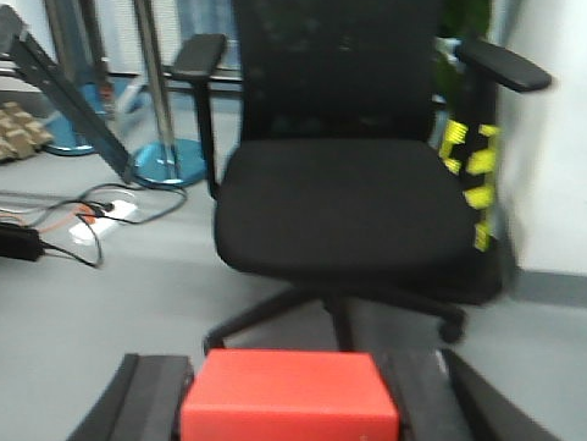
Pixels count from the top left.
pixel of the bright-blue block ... No bright-blue block visible
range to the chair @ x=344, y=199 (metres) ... 1.16
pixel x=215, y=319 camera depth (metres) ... 1.51
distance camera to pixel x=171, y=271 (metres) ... 1.67
